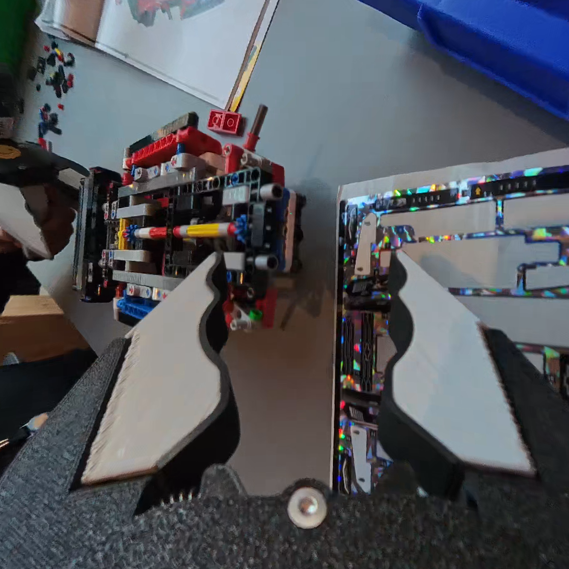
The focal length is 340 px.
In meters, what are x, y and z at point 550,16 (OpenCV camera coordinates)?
(0.092, -0.093, 0.112)

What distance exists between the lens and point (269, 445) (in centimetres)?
25.6

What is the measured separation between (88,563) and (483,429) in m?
0.067

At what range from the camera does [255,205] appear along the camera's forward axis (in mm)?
169

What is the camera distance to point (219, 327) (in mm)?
107

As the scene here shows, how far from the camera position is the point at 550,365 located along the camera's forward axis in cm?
14.6

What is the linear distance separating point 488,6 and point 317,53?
0.454ft

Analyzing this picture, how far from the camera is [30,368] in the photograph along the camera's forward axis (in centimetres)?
49.8

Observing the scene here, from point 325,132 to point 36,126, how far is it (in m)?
0.595

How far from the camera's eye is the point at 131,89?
1.333 feet

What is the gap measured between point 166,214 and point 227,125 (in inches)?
4.08

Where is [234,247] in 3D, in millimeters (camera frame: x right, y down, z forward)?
(-26, -20, 184)

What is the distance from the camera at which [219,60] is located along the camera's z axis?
30.6 cm

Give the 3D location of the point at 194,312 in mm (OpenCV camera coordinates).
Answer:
(-25, 8, 100)

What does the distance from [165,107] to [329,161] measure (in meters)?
0.222

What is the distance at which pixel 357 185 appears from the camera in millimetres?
214

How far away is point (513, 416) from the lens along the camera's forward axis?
0.217ft
